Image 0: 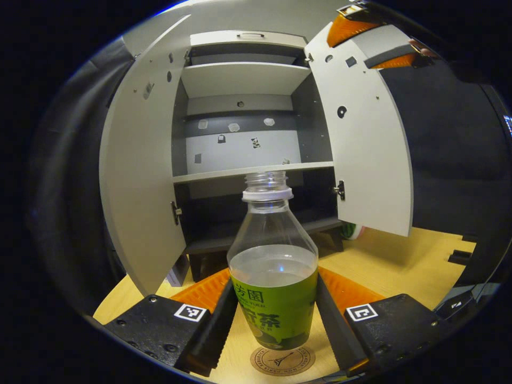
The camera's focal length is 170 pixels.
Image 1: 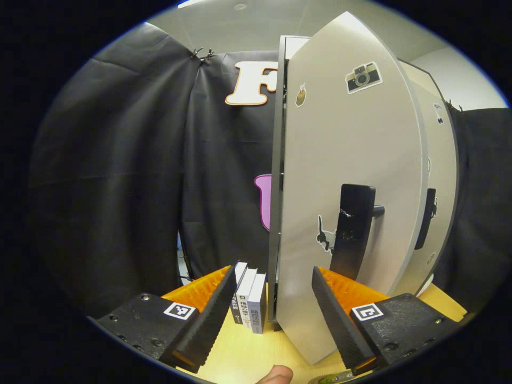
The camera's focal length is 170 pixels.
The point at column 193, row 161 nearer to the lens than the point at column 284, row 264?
no
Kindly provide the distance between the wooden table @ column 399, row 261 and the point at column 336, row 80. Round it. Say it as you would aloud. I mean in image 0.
sixty-four centimetres
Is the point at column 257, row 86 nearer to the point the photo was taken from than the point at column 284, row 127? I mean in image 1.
no
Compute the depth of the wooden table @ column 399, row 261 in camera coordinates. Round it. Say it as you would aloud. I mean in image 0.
thirty-two centimetres
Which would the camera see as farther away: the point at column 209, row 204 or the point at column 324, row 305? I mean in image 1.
the point at column 209, row 204
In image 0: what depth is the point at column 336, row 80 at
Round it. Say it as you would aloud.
thirty-six centimetres
